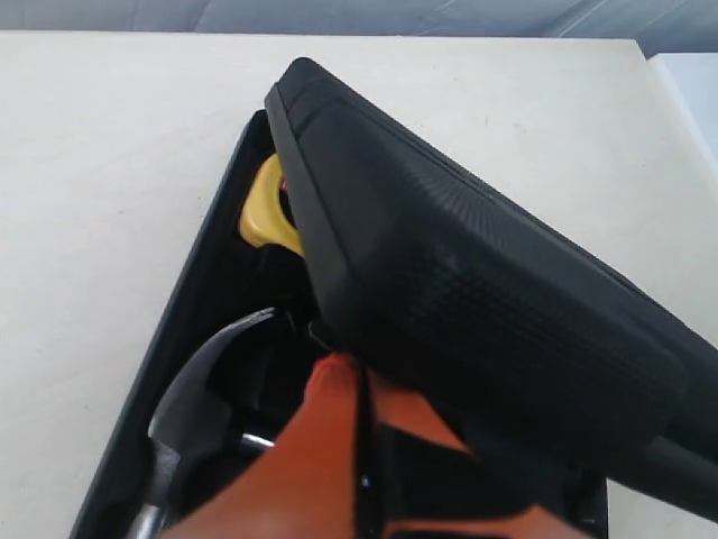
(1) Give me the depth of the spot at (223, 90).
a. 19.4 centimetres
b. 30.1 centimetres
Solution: b
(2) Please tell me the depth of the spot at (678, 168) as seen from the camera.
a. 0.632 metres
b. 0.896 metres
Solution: a
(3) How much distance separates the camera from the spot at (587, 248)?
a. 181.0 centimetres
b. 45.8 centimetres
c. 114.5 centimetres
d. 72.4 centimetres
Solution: b
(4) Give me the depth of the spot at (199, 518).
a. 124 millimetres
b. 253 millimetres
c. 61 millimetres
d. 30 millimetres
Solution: c
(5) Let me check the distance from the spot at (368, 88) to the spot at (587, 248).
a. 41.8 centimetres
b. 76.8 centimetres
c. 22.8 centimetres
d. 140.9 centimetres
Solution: c
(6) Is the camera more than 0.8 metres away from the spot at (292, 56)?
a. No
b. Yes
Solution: a
